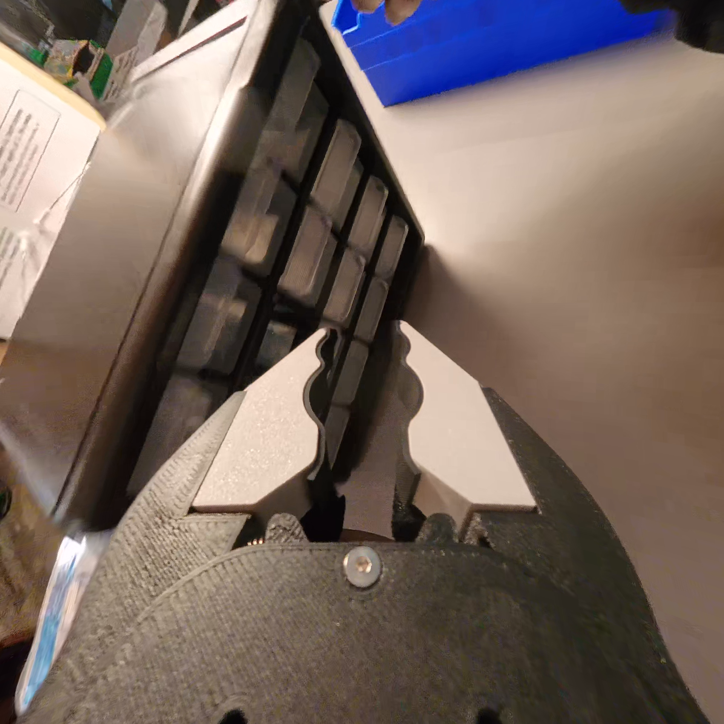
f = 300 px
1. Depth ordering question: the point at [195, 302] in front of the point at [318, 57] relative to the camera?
yes
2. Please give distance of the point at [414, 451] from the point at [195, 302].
112 mm
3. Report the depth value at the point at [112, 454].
119 mm
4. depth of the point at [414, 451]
75 mm
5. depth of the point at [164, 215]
134 mm
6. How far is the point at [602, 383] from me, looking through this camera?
222 mm
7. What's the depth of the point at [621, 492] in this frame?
203 mm
